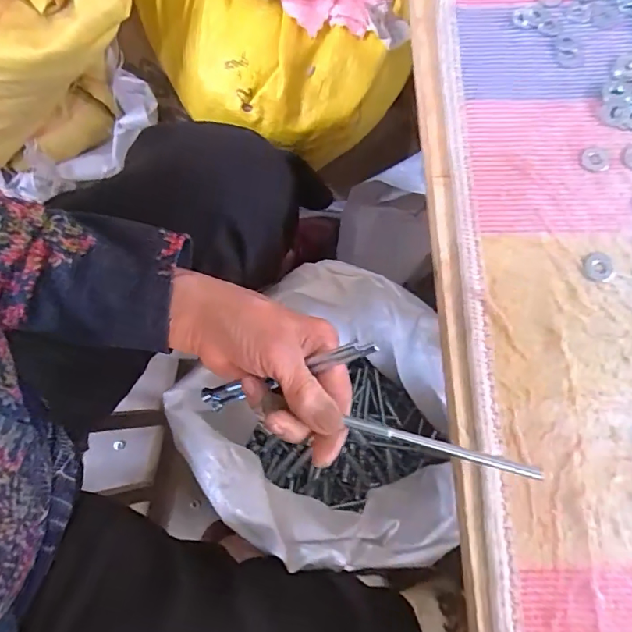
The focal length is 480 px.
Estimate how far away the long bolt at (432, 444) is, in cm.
26.9
